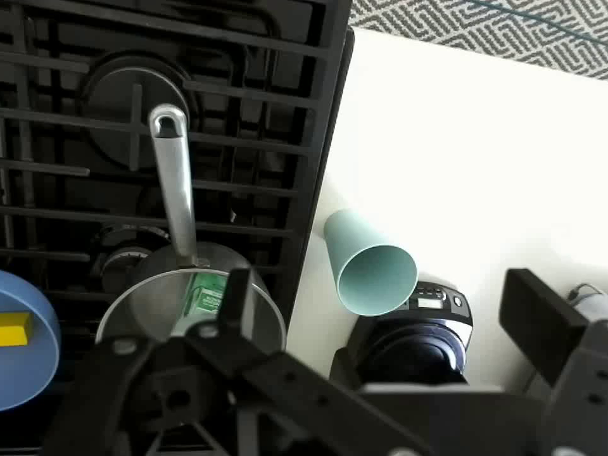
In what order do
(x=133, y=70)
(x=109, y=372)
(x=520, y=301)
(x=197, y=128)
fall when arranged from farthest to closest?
(x=197, y=128) → (x=133, y=70) → (x=520, y=301) → (x=109, y=372)

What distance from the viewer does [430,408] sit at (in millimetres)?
91

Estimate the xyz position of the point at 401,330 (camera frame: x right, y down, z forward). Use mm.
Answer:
(127, 134, 613)

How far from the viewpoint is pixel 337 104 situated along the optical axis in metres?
0.51

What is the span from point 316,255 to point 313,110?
0.626 ft

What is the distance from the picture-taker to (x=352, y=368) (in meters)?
0.63

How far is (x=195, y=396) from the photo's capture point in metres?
0.11

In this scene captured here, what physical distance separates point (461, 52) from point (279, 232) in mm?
283

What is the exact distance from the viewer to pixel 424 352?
2.057 feet

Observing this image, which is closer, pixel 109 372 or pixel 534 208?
pixel 109 372

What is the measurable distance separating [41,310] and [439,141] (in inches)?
18.56

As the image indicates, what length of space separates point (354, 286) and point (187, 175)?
0.754ft

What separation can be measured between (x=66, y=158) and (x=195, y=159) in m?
0.13

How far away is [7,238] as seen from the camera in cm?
50.0

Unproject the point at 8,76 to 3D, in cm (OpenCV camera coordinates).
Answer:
(-28.8, -14.7, 44.6)

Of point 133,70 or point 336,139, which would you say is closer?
point 133,70

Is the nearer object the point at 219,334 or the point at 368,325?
the point at 219,334

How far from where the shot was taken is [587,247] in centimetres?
66.2

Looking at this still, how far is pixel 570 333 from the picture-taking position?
12.5 cm

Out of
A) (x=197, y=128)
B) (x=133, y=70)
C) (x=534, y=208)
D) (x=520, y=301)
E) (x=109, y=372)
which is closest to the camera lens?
(x=109, y=372)

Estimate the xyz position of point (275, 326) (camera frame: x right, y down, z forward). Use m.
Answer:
(-0.030, 0.103, 0.485)

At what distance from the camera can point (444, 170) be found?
57.0cm

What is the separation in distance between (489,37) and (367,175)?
46.48 inches
